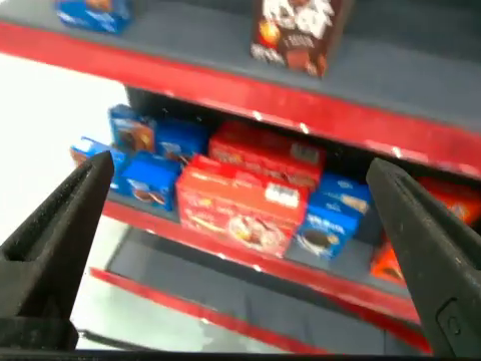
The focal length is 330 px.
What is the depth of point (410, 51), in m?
0.42
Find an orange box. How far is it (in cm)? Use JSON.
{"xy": [460, 199], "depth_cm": 57.9}
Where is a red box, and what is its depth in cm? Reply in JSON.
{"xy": [242, 207], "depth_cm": 60.4}
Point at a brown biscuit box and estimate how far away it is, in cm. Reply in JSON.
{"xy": [298, 30], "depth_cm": 34.7}
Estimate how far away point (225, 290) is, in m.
1.11
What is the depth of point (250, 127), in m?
0.72
